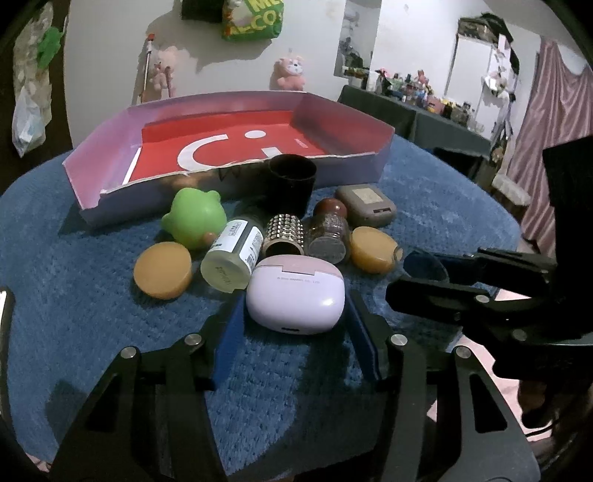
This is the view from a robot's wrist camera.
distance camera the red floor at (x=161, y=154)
253 mm
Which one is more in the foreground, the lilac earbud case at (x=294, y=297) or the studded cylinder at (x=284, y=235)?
The lilac earbud case
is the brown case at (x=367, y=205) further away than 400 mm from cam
No
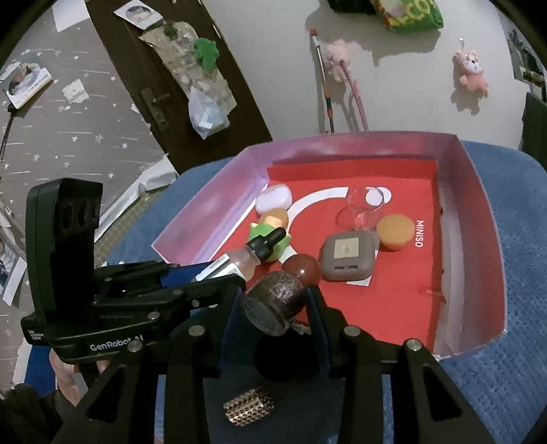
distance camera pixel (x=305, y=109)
1284 mm
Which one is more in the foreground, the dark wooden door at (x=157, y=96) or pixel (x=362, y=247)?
Pixel (x=362, y=247)
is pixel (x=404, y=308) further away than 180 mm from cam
No
